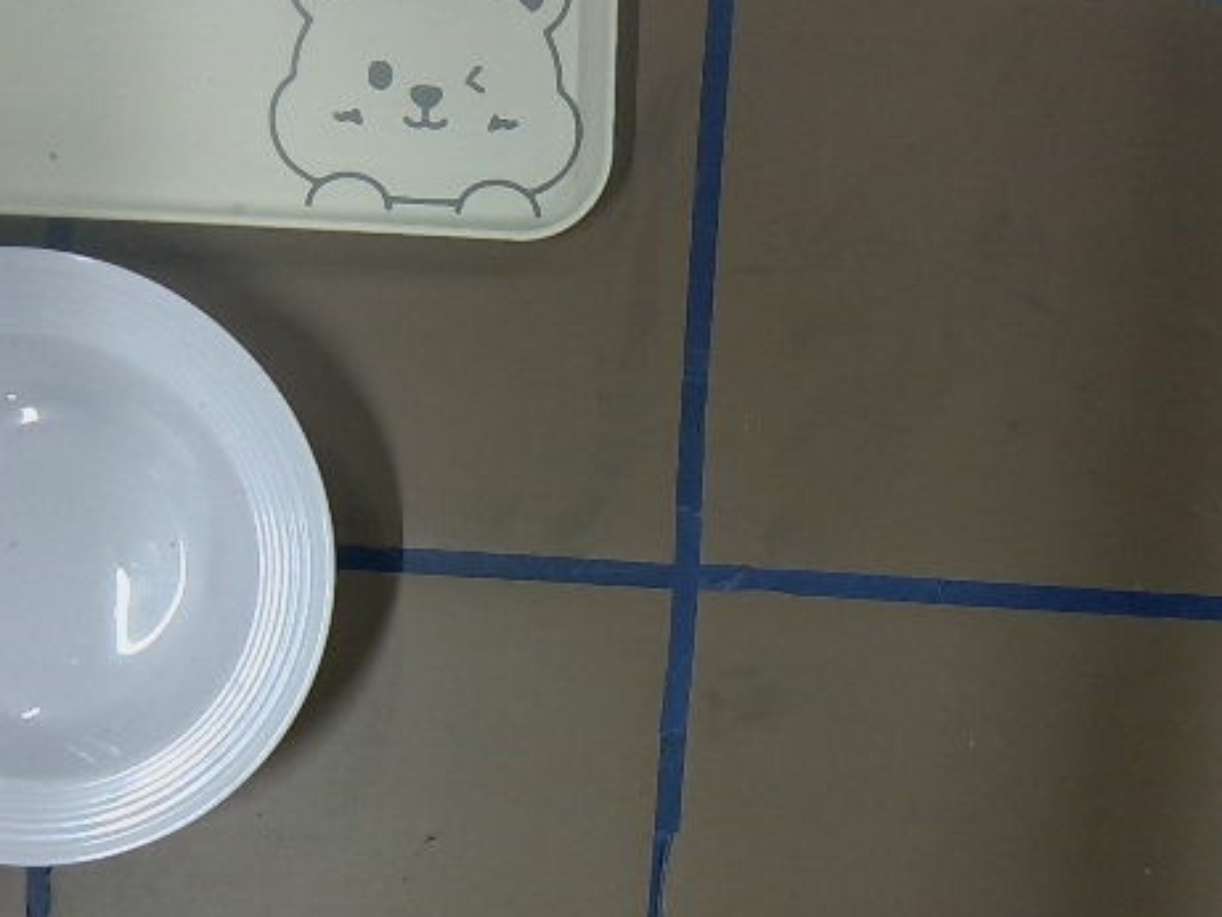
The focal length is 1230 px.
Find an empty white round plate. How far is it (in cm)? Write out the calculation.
Pixel: (64, 592)
Edges: (94, 261), (94, 860)
Span in pixels = 860 − 261 = 599 px
Actual span ≈ 22.2 cm
Distance from the camera = focal length × actual span / span in pixels = 1230 × 22.2 / 599 = 45.6 cm
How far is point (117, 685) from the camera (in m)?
0.473
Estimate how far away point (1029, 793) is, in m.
0.495
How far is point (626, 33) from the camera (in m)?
0.465
